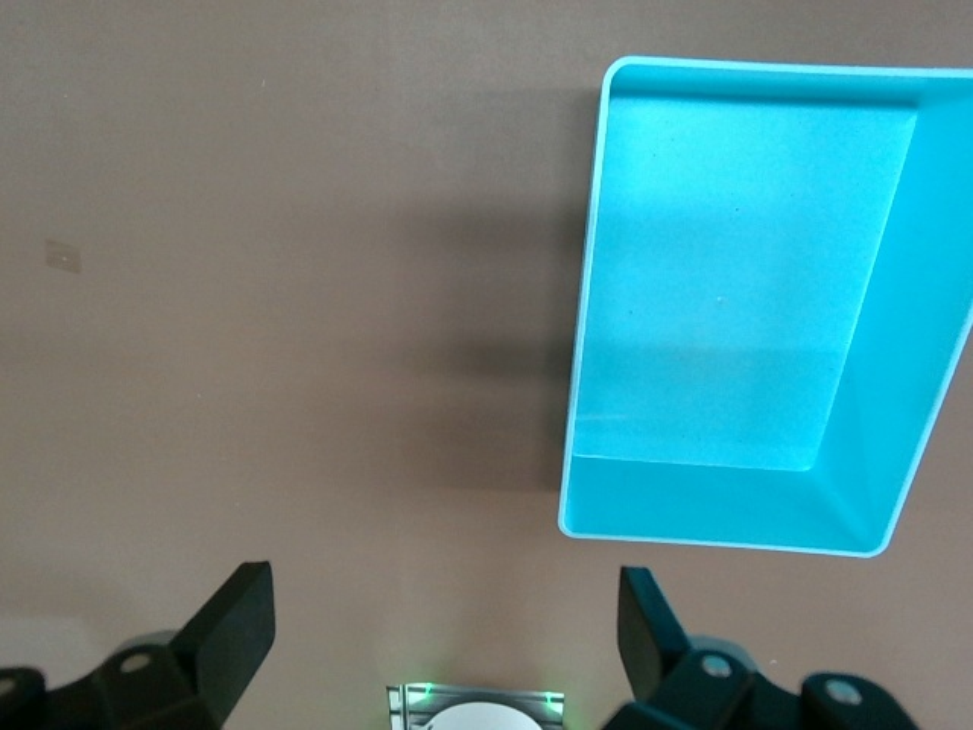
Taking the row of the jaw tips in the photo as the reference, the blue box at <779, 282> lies above it.
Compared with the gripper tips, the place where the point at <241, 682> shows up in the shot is lower.
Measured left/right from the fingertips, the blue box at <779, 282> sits 24.0 cm to the right.
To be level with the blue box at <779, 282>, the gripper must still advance 30.6 cm.
